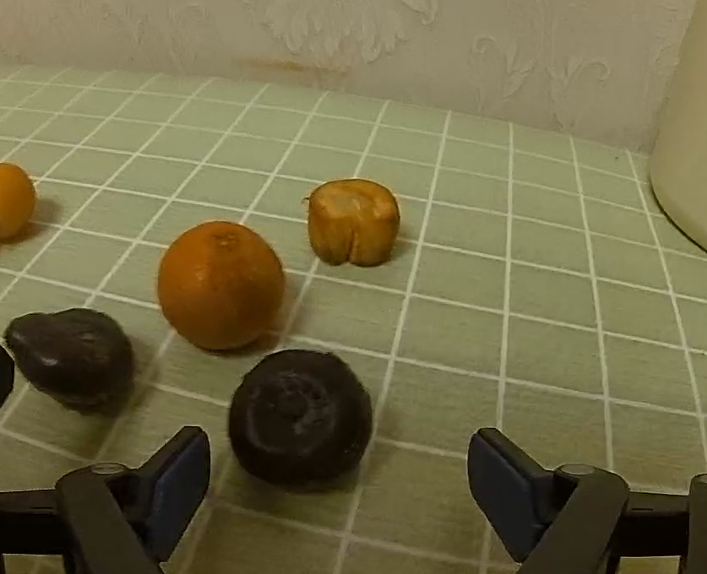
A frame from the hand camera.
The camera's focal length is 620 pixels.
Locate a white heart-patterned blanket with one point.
I can't tell, because I don't see any white heart-patterned blanket.

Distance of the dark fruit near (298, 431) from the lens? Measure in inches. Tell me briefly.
That's 6.4 inches.

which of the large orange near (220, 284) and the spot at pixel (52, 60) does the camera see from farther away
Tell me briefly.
Probably the spot at pixel (52, 60).

